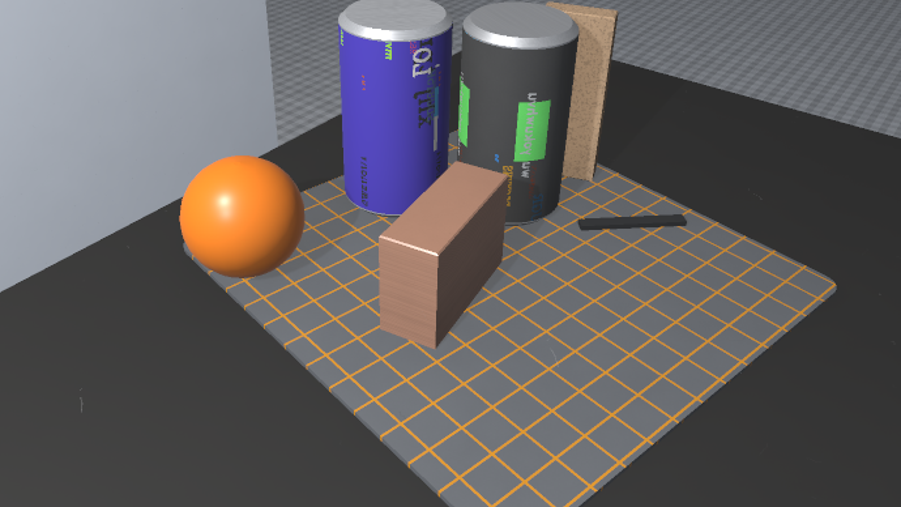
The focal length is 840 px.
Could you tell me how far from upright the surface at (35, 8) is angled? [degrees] 0 degrees.
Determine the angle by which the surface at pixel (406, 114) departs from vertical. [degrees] 0 degrees.
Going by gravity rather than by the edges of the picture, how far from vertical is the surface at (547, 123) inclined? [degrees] 0 degrees.
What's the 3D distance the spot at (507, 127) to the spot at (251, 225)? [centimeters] 15 cm.
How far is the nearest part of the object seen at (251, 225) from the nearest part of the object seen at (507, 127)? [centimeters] 10 cm.
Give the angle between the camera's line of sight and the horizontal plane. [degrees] 36 degrees.
